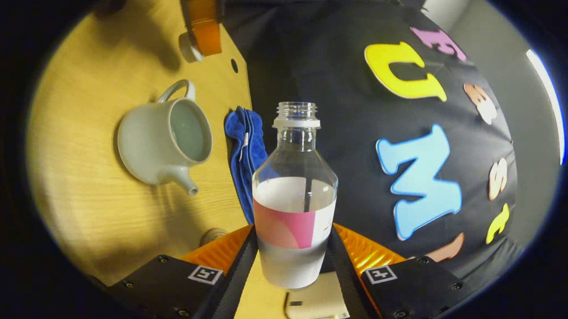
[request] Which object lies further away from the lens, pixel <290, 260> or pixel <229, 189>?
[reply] Pixel <229, 189>.
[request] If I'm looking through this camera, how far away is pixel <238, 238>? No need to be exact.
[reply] About 0.12 metres.
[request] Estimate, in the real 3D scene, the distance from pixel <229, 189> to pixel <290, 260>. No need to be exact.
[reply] About 0.18 metres.
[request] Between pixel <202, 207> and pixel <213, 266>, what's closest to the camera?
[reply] Pixel <213, 266>.
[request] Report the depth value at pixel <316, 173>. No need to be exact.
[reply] About 0.11 metres.
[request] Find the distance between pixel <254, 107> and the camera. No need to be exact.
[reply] About 0.64 metres.
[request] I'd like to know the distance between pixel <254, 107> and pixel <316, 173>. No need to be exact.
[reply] About 0.60 metres.
